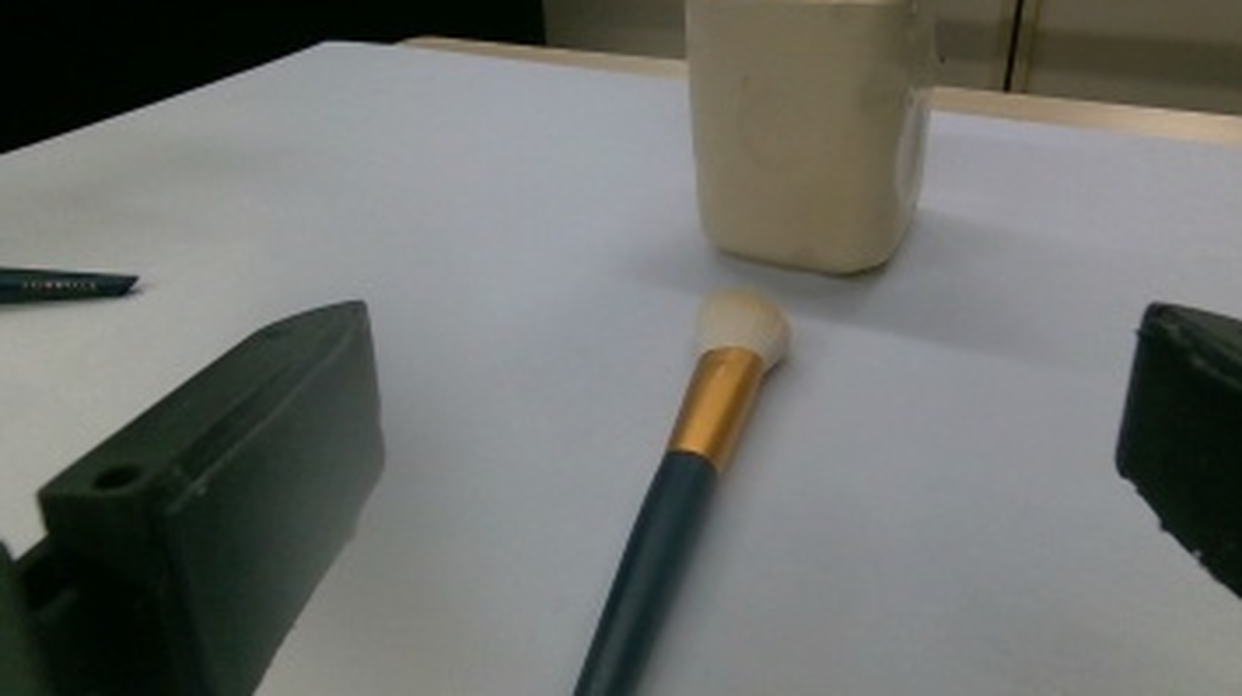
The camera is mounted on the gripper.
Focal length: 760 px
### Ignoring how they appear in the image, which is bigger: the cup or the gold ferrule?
cup

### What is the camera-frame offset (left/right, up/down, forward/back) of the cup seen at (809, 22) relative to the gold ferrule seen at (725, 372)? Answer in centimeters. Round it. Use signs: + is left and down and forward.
[-3, -11, 1]

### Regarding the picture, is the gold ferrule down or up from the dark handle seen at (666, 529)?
up

